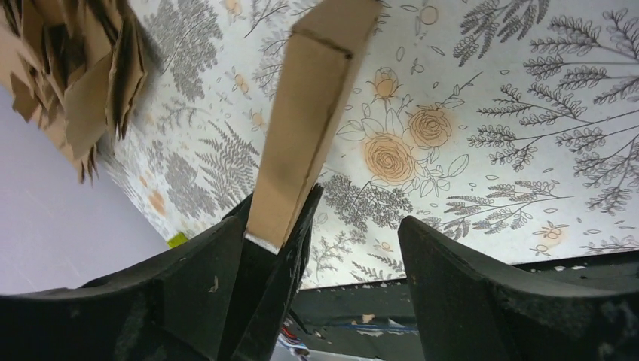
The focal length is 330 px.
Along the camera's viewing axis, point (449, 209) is 230 mm out.
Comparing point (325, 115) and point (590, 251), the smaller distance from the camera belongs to point (325, 115).
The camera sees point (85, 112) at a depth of 335 mm.
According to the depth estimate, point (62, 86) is 367 mm from the camera.
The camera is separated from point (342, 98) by 146 mm.
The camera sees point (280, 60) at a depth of 243 mm.
